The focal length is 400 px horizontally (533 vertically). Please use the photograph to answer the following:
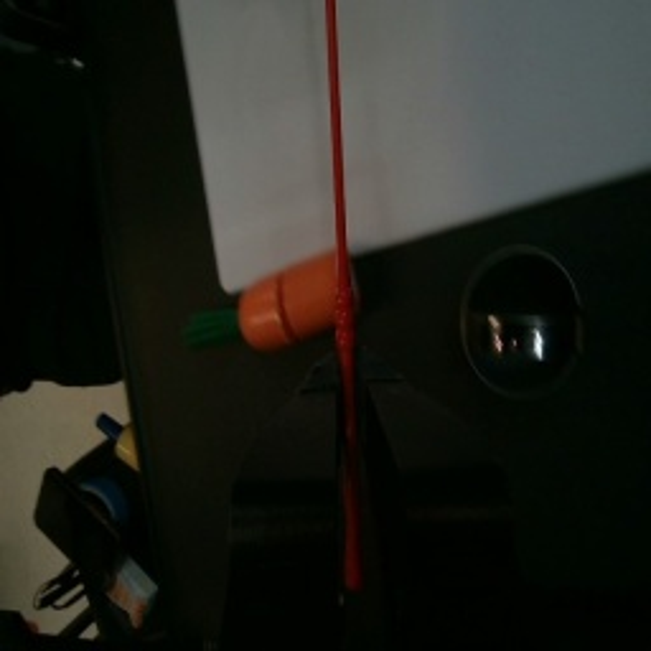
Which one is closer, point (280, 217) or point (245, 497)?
point (245, 497)

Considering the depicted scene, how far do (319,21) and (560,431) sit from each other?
0.234 meters

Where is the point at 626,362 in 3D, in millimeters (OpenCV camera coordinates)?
(159, 14, 209)

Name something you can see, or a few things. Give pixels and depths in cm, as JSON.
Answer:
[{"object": "toy carrot", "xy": [286, 301], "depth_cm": 25.0}, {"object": "metal cutter", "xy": [522, 311], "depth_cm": 22.1}]

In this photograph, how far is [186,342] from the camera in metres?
0.297

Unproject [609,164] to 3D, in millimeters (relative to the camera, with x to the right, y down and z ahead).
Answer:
(146, -63, 204)

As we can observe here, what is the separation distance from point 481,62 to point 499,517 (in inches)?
8.26

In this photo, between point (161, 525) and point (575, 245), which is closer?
point (575, 245)

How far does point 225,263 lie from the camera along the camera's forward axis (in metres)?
0.289

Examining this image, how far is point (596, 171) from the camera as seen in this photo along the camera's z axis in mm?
206

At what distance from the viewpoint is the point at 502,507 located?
0.232ft

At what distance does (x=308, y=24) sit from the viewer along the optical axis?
250mm

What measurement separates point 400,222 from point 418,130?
1.62 inches

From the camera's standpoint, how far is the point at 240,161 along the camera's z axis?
27.7 centimetres

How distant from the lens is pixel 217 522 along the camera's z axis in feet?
1.035

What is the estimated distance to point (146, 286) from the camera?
1.040 ft

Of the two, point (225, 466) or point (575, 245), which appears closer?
point (575, 245)

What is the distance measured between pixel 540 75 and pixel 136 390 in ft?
1.089
